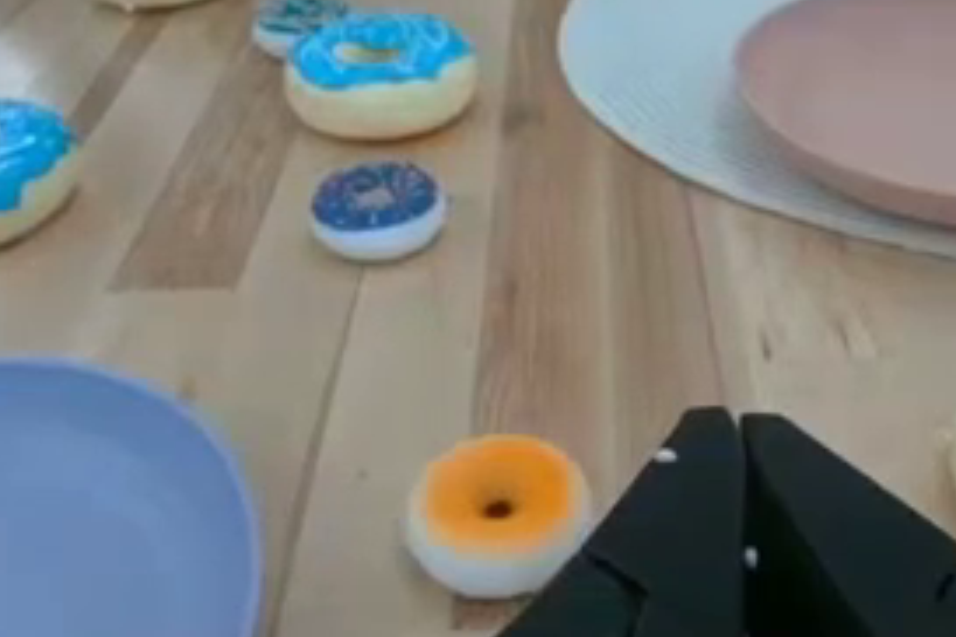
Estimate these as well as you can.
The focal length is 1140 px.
To drag the blue-iced donut at (379, 201) across to the orange donut at (502, 498), does it go up or down in the image? down
Is the width of the blue-iced donut at (379, 201) small enough for fingers that open to 3 cm? Reply YES or NO. NO
